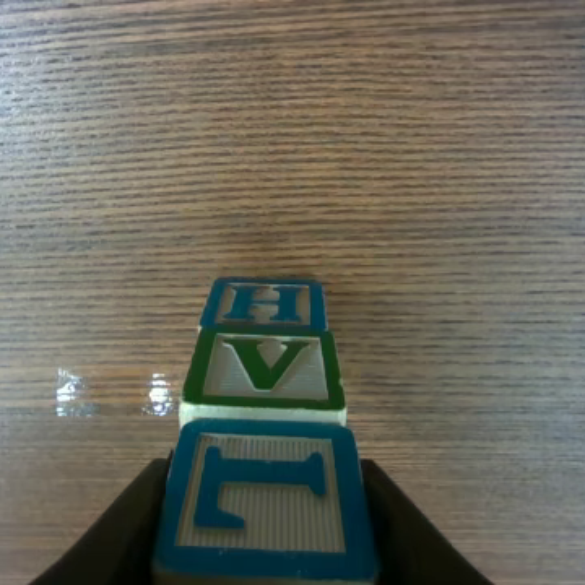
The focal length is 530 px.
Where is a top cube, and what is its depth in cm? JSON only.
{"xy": [275, 303], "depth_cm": 12.9}
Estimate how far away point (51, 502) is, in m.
0.184
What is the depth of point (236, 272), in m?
0.147
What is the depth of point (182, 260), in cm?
14.6
